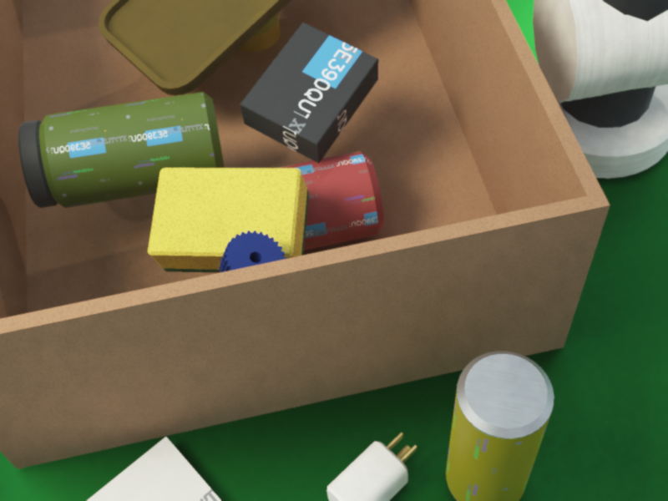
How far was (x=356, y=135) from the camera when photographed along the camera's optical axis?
0.773 metres

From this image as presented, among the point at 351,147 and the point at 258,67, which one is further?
the point at 258,67

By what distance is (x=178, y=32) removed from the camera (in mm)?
762

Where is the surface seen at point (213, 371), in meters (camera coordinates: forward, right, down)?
(0.565, -0.077, 0.078)

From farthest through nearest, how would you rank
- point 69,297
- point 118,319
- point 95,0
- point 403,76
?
point 95,0
point 403,76
point 69,297
point 118,319

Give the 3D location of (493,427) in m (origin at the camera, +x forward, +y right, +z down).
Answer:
(0.473, 0.086, 0.095)

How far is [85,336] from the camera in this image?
1.641ft

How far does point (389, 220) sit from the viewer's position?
71.8 centimetres

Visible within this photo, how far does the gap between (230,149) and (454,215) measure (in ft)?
0.673

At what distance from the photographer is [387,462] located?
572mm

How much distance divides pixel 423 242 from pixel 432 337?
0.367ft

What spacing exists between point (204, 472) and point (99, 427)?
7.8cm

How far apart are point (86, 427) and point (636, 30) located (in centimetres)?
47.5

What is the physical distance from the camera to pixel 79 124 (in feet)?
2.102

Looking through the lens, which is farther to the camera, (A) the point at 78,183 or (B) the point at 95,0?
(B) the point at 95,0

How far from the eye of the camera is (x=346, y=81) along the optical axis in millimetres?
668

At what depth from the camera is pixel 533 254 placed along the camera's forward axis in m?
0.533
